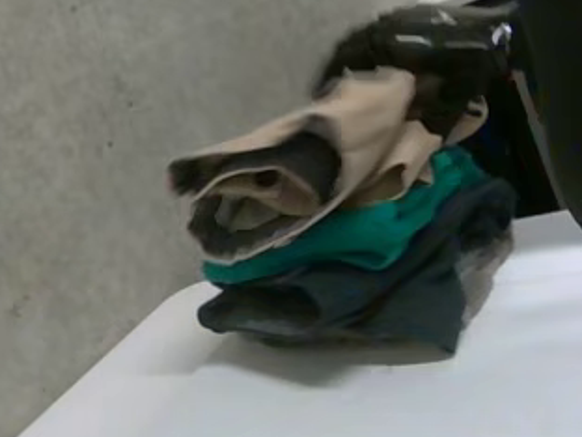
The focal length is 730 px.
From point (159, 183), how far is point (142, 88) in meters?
0.133

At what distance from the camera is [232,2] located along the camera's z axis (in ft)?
3.947

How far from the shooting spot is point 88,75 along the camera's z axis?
0.899 meters

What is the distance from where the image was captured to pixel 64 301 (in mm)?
809

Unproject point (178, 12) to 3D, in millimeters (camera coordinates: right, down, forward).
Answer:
(-171, -312, 1076)

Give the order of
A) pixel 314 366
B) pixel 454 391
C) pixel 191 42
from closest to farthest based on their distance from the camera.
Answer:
1. pixel 454 391
2. pixel 314 366
3. pixel 191 42

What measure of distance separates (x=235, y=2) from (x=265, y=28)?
0.087 m

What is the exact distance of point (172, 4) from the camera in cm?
107.0

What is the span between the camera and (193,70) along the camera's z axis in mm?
1081

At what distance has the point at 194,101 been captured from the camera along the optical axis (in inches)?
42.19

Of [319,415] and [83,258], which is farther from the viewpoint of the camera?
[83,258]

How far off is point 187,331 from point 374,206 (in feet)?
1.106

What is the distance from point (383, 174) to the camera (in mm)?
541

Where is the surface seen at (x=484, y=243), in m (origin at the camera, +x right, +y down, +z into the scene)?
(0.159, 0.019, 0.628)

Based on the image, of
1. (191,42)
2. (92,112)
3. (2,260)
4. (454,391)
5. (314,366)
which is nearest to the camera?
(454,391)

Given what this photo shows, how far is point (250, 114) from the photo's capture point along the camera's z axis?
1.189m

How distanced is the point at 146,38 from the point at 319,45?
0.510 metres

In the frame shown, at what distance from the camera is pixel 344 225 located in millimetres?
551

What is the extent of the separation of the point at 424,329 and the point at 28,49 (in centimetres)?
56.0

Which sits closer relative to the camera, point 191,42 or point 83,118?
point 83,118

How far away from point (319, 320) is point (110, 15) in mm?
574

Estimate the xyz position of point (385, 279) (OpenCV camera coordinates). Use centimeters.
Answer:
(6.8, 4.3, 55.5)

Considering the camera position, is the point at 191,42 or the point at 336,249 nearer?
the point at 336,249
